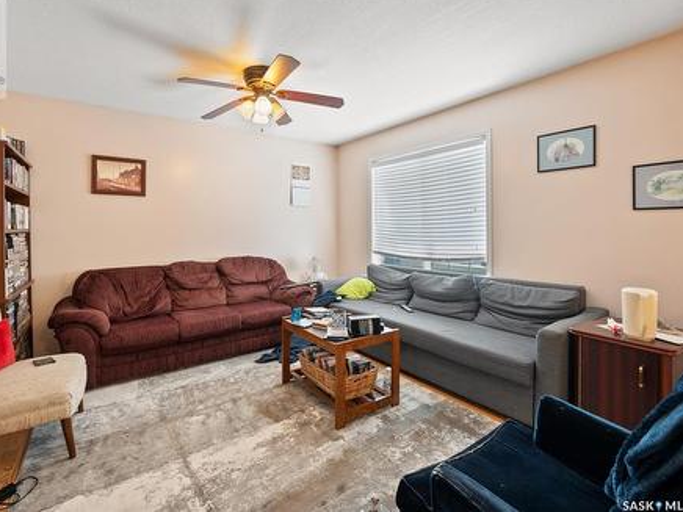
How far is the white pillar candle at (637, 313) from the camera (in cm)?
194.2
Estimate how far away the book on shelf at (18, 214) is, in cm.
280.5
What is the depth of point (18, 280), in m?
2.760
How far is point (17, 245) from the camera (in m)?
2.818
